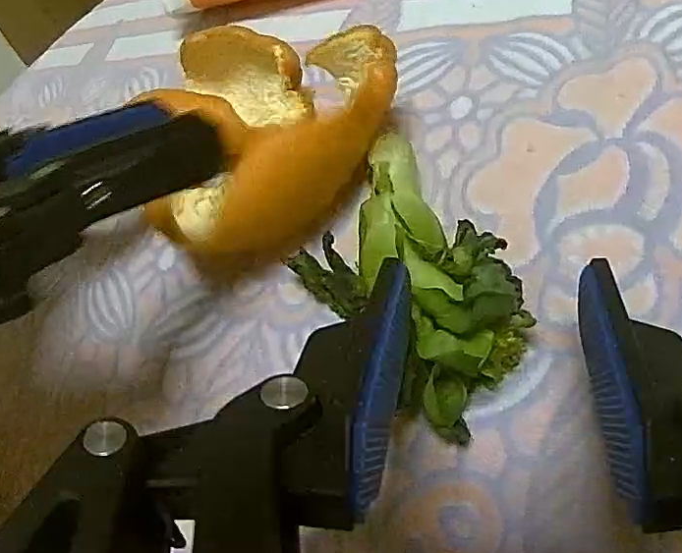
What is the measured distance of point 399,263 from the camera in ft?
0.407

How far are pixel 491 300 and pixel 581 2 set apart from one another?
0.421ft

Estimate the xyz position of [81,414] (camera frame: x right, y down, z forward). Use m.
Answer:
(-0.095, 0.053, 0.201)

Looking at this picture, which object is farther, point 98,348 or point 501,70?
point 98,348

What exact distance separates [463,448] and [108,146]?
10.9 cm

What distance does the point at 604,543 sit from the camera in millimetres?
113

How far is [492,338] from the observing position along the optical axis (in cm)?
13.0

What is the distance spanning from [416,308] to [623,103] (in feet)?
0.292

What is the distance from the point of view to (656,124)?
0.491ft

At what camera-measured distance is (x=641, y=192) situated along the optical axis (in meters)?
0.143

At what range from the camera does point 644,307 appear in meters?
0.130

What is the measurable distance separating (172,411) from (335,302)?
0.212ft

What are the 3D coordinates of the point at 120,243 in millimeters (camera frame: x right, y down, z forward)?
(-90, -9, 235)

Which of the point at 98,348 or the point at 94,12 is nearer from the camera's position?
the point at 98,348

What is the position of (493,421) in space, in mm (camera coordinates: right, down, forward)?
(34, 35, 138)

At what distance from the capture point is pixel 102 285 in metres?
0.227

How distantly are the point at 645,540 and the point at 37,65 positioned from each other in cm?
44.4

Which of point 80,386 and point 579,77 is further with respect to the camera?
point 80,386

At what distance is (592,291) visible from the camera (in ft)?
0.353

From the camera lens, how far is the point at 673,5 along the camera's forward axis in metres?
0.164

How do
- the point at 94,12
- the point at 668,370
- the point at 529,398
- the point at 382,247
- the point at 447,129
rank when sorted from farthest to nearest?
1. the point at 94,12
2. the point at 447,129
3. the point at 382,247
4. the point at 529,398
5. the point at 668,370

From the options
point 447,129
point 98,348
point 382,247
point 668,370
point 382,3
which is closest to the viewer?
point 668,370

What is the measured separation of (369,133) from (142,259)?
10.4 centimetres
